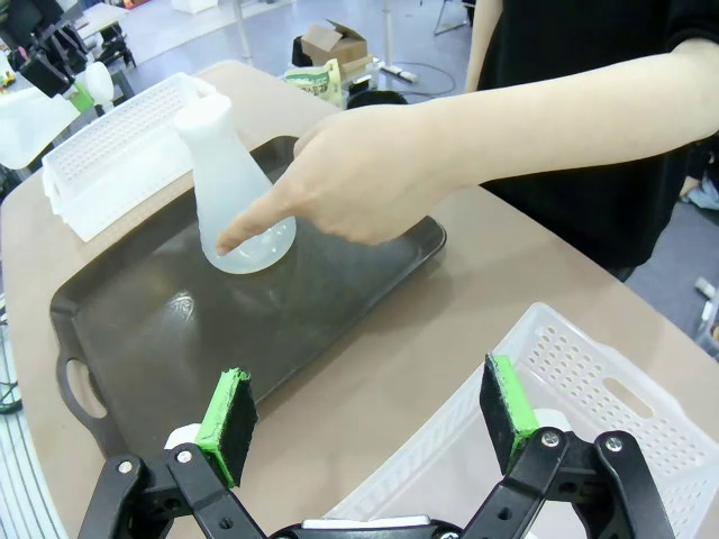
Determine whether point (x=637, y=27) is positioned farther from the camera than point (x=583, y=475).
yes
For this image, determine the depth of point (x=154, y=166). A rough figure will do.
Point (x=154, y=166) appears at a camera distance of 487 millimetres.
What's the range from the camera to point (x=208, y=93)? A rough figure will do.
The distance from the camera to point (x=208, y=93) comes out to 553 millimetres.
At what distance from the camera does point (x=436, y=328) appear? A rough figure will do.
The z-distance from the camera to point (x=436, y=328) is 372 millimetres.
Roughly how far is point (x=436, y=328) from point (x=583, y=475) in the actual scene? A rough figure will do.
Point (x=436, y=328) and point (x=583, y=475) sit about 291 millimetres from each other.
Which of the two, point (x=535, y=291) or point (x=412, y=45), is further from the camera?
Between point (x=412, y=45) and point (x=535, y=291), the one that lies farther from the camera is point (x=412, y=45).
